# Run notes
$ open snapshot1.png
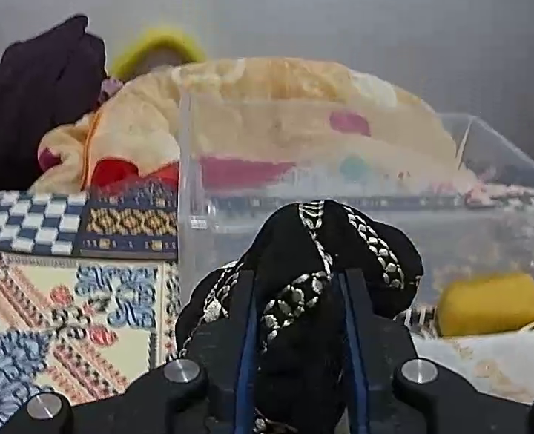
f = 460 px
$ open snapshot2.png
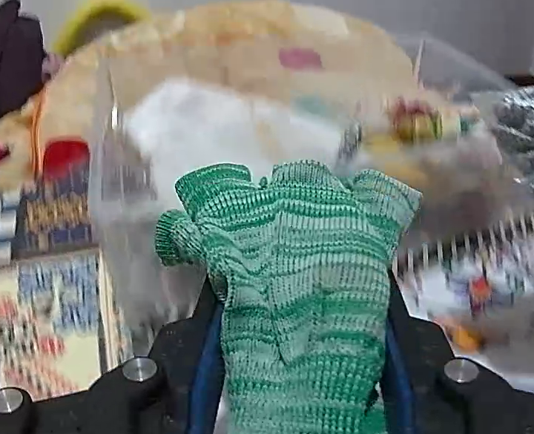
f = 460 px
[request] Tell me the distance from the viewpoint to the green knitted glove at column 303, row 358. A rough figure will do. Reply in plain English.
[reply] 9 cm.
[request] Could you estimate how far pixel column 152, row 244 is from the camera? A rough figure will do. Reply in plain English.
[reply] About 18 cm.
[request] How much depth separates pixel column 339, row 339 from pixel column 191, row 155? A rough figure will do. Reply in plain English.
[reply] Around 12 cm deeper.
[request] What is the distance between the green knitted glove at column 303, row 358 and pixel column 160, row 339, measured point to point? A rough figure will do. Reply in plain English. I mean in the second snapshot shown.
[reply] Looks like 3 cm.
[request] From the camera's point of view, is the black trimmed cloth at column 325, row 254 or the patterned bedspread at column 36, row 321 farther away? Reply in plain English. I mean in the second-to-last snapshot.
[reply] It would be the patterned bedspread.
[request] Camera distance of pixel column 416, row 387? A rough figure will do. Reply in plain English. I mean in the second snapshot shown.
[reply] Around 8 cm.
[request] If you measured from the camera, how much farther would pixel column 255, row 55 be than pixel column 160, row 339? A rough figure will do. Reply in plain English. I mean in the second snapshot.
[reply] Just about 69 cm.
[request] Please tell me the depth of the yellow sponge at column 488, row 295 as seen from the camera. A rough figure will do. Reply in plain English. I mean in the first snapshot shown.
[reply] The camera is 24 cm from the yellow sponge at column 488, row 295.
